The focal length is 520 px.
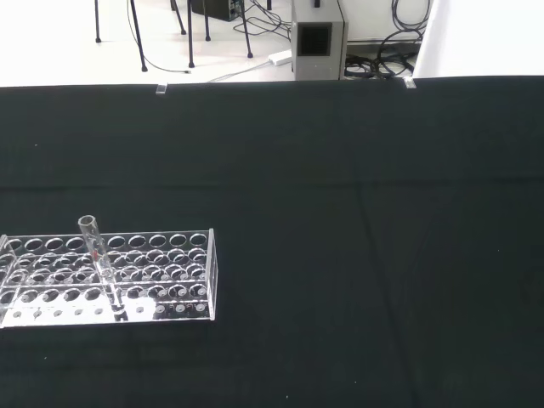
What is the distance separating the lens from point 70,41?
9.508 ft

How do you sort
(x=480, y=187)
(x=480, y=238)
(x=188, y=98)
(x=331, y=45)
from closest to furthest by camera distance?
(x=480, y=238)
(x=480, y=187)
(x=188, y=98)
(x=331, y=45)

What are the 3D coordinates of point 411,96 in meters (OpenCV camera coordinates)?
(0.269, -0.213, 1.023)

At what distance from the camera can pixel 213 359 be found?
0.574 metres

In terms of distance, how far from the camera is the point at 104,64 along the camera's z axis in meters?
2.694

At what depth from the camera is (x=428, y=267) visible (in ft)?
2.227

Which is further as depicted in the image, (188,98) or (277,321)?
(188,98)

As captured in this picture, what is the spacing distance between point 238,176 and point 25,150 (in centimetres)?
36.9

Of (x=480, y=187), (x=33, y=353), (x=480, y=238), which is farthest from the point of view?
(x=480, y=187)

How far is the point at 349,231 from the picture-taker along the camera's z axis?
2.396ft

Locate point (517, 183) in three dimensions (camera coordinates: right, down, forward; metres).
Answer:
(0.377, -0.034, 0.814)

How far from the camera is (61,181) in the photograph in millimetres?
818

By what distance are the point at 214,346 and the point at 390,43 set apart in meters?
2.391

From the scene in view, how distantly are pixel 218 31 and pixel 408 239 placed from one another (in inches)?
101.88

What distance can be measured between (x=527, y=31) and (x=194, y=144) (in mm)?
1059

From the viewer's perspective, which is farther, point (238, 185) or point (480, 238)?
point (238, 185)

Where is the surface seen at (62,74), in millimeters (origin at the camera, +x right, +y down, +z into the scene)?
(-1053, -650, 2604)

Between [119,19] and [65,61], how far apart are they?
1.921 ft

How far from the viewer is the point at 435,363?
1.875ft

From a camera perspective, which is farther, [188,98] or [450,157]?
[188,98]

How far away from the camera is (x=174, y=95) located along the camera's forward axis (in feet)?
3.368

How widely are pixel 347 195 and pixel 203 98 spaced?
1.282ft

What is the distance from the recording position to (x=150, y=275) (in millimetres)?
626
